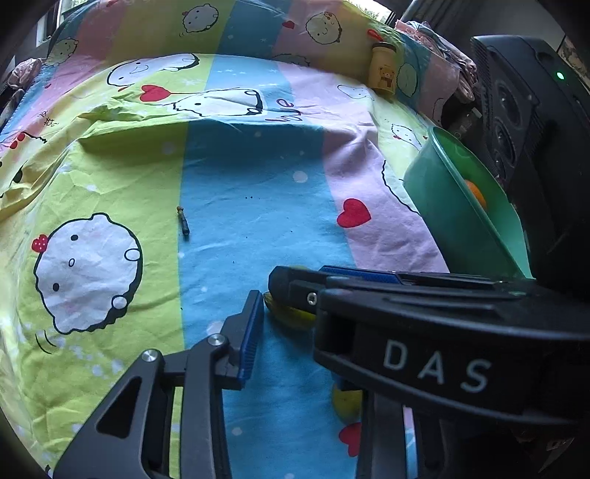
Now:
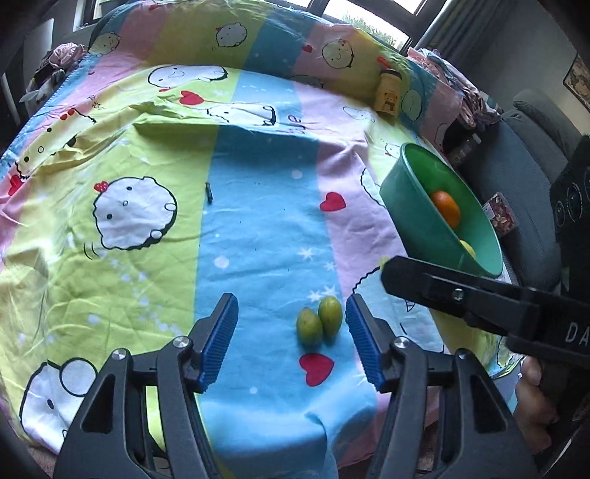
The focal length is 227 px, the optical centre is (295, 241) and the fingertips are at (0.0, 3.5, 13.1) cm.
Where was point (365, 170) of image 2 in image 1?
[385, 163]
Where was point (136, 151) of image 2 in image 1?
[81, 178]
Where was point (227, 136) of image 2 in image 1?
[200, 135]
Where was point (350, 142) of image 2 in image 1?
[360, 127]
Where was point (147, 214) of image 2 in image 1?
[103, 273]
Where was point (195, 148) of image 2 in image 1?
[159, 158]
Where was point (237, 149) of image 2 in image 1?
[216, 151]
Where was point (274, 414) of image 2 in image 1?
out of view
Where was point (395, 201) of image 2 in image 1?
[427, 204]
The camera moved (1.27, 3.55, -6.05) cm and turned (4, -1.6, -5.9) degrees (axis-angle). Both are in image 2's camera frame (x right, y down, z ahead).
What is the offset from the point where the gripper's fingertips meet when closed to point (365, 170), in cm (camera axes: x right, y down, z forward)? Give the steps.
Same point in image 1: (385, 163)
Lens distortion: too large to triangulate
Depth ≈ 25.7 cm
Right of the camera ≈ 8.4 cm
Down from the camera ≈ -8.6 cm
Offset = (right, down, depth) - fingertips = (8.4, -8.6, 25.7) - (0.0, 3.5, 13.1) = (8.4, -12.1, 12.6) cm
Between the fingers? no
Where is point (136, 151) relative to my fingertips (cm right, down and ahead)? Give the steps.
Same point in image 1: (81, 178)
Lens distortion: too large to triangulate
Depth ≈ 16.9 cm
Right of the camera ≈ -15.7 cm
Down from the camera ≈ -8.8 cm
Offset = (right, down, depth) - fingertips = (-15.7, -8.8, 16.9) - (0.0, 3.5, 13.1) = (-15.7, -12.3, 3.8) cm
Between the fingers? no
